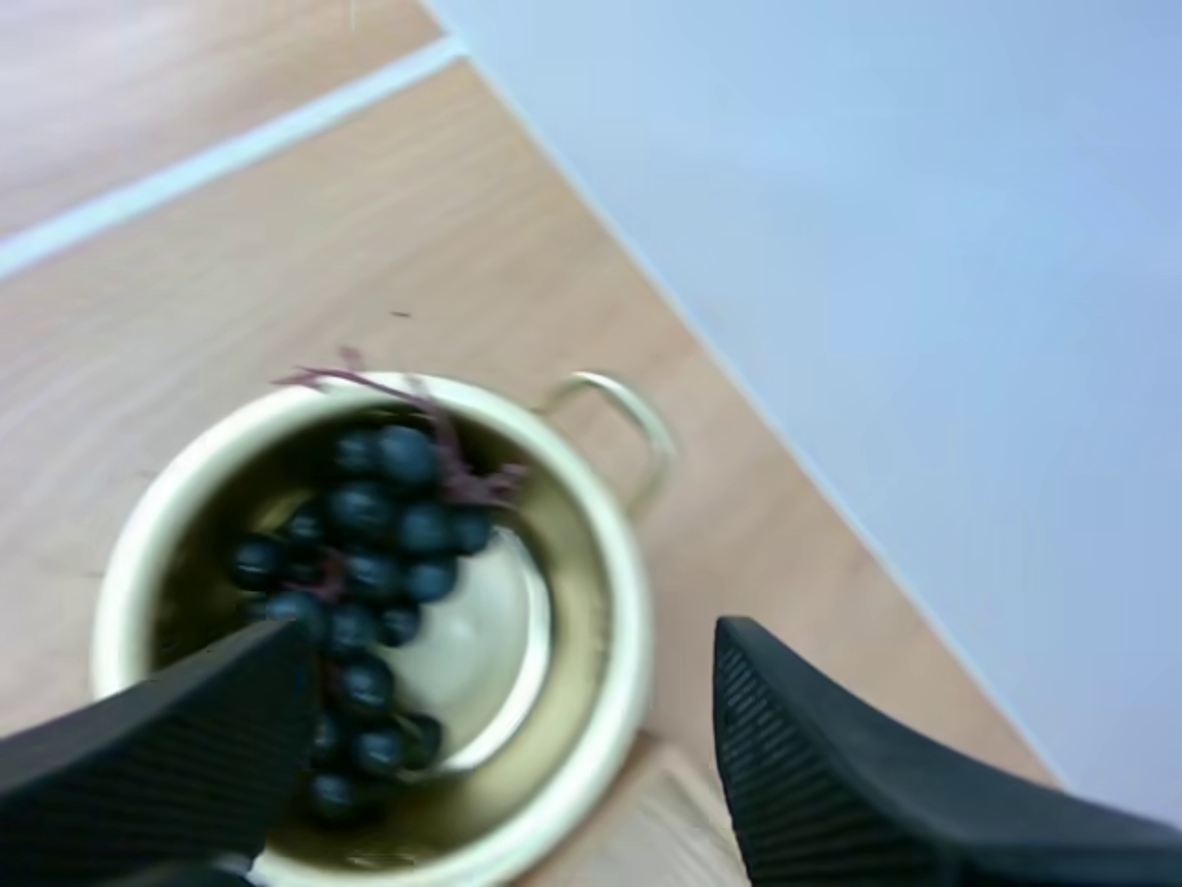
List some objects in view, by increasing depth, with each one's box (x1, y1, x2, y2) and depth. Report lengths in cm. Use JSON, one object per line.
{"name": "dark grape bunch", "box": [229, 423, 493, 824], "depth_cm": 23.1}
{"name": "metal pot", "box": [92, 373, 674, 887], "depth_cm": 24.1}

